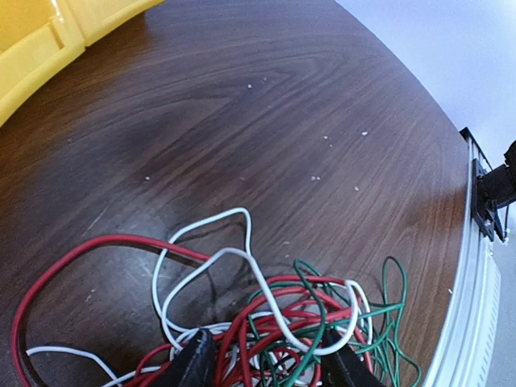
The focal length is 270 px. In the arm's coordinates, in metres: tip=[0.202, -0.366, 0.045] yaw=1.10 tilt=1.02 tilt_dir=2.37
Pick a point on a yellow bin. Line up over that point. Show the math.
Yellow bin: at (61, 34)
Spot straight below the gripper: (259, 342)
Gap right in the picture ~ -0.130 m
Gap up in the picture ~ 0.126 m
Picture right, in the arm's axes = (cos(yaw), sin(yaw)) = (cos(1.10), sin(1.10)) = (0.454, 0.891)
Picture up, in the arm's axes = (-sin(yaw), cos(yaw)) = (-0.891, 0.454)
Move = gap right * picture right + gap up * picture up = -0.130 * (0.454, 0.891) + 0.126 * (-0.891, 0.454) = (-0.171, -0.059) m
Goal = tip + move = (0.202, -0.366) + (-0.171, -0.059) = (0.031, -0.425) m
Length of the move = sqrt((-0.171)**2 + (-0.059)**2) = 0.181 m
Lined up before moving (within 0.02 m)? 0.181 >= 0.02, so no
